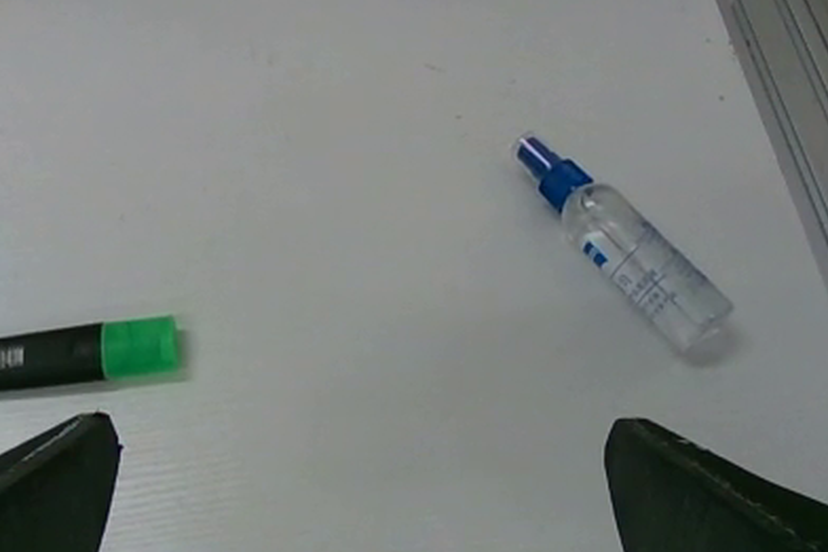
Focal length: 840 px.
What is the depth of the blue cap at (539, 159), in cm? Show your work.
Real size ≈ 3.8 cm
Endpoints: (519, 139), (571, 191)
Size in the image = √((571 - 519)² + (191 - 139)²) = 74 px
Depth = focal length · real size / size in the image = 840 · 3.8 / 74 = 43.1 cm
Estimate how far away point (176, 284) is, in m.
0.397
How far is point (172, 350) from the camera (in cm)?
37.0
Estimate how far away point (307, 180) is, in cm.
42.5
